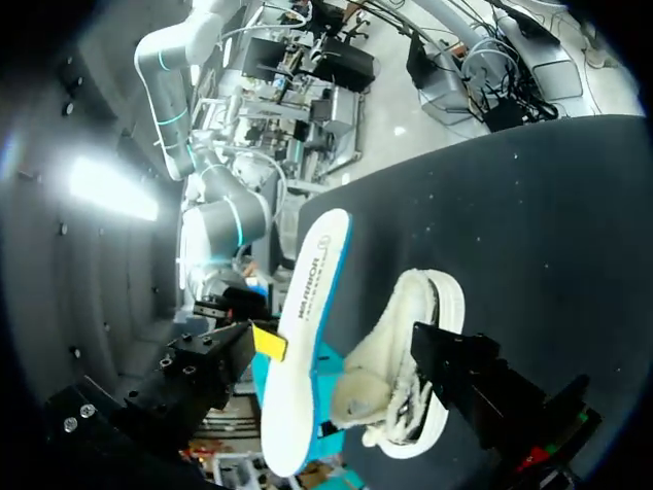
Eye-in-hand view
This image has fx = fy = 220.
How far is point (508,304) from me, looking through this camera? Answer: 14.9 centimetres
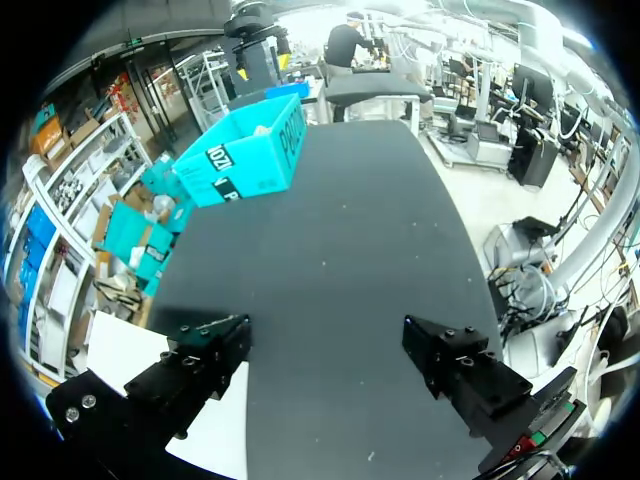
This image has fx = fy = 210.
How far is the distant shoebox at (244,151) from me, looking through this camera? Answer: 39.9 centimetres
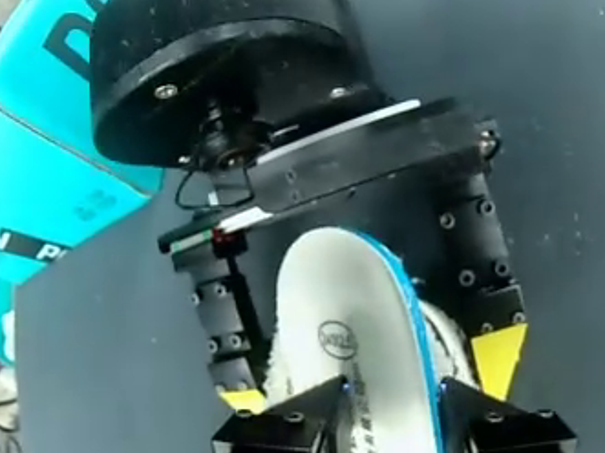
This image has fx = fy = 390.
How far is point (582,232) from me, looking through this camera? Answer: 13.4 centimetres
